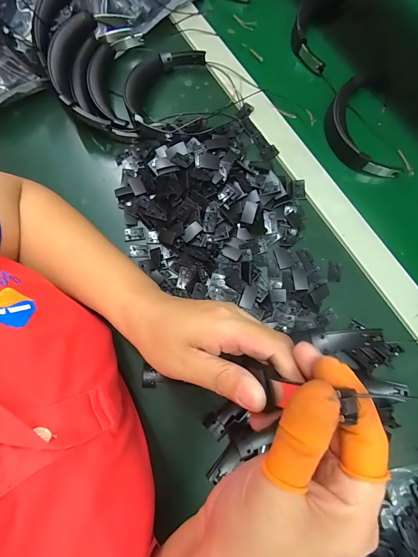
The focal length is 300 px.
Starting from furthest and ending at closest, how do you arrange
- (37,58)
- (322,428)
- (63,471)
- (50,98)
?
(50,98), (37,58), (63,471), (322,428)

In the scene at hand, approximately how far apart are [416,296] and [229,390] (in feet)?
0.957

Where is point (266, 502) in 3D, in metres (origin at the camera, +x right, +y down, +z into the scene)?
(0.026, 0.101, 0.137)

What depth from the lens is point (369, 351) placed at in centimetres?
32.8

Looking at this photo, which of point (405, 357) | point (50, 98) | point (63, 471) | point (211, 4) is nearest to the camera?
point (63, 471)

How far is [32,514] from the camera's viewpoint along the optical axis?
6.16 inches

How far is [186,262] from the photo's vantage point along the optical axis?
1.162ft

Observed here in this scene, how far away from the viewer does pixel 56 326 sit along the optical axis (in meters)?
0.215

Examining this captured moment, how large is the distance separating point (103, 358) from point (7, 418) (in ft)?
0.274

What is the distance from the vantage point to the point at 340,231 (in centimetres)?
37.3

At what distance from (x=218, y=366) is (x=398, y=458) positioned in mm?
258

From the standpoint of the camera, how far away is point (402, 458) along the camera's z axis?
12.23 inches

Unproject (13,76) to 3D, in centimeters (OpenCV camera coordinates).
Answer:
(-25.1, -25.9, 38.8)

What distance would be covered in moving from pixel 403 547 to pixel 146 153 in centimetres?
50.4

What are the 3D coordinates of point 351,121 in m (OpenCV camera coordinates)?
(0.195, -0.214, 0.413)

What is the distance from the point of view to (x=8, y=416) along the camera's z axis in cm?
15.9

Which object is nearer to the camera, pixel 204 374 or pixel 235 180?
pixel 204 374

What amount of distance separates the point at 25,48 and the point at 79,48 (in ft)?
0.211

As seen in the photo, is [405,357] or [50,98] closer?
[405,357]

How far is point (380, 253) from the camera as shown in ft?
1.199

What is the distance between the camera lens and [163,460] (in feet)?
0.991

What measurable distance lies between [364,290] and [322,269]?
0.057 metres

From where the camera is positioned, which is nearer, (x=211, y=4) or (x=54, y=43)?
(x=54, y=43)
